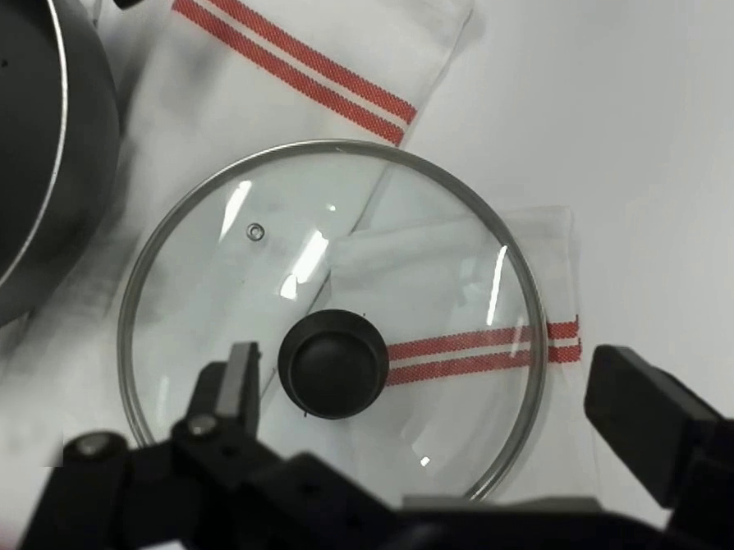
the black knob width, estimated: 56 mm.
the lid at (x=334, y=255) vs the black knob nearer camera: The black knob.
